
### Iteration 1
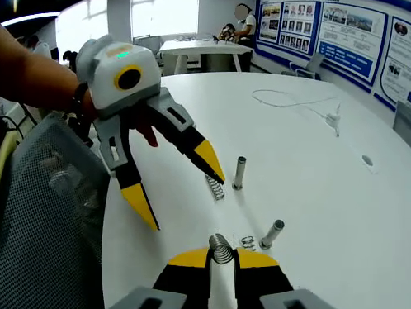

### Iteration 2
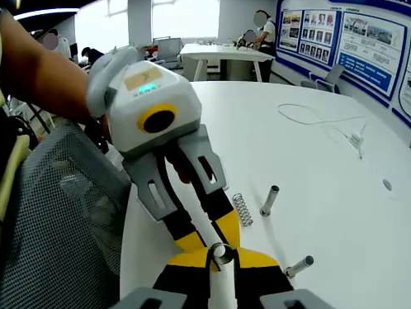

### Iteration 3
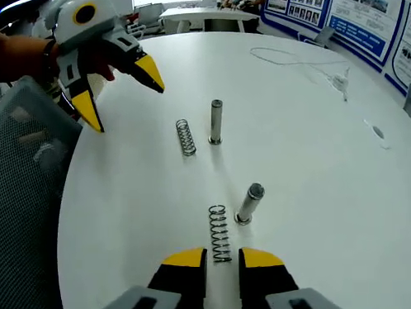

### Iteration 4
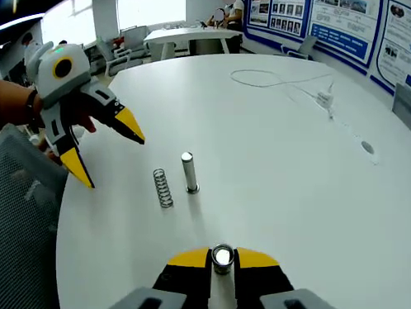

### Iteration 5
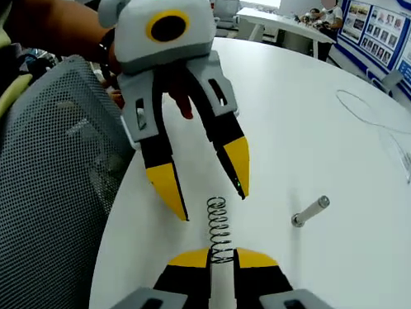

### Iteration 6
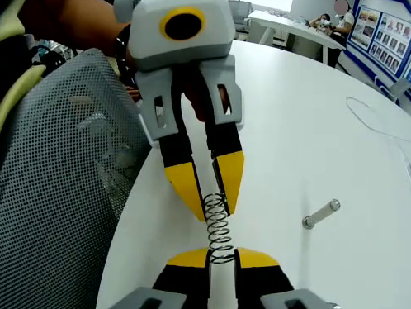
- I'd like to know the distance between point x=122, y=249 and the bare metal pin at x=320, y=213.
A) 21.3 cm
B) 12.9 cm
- A) 21.3 cm
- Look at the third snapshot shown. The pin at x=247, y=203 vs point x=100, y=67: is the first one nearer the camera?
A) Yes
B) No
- A) Yes
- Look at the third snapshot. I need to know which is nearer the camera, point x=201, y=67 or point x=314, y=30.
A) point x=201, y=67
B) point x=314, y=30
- A) point x=201, y=67
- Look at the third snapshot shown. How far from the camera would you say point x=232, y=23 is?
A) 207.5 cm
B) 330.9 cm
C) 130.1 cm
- A) 207.5 cm
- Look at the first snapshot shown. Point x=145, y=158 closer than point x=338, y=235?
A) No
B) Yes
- A) No
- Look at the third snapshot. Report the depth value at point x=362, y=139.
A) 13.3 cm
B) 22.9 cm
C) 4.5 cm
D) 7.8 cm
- B) 22.9 cm
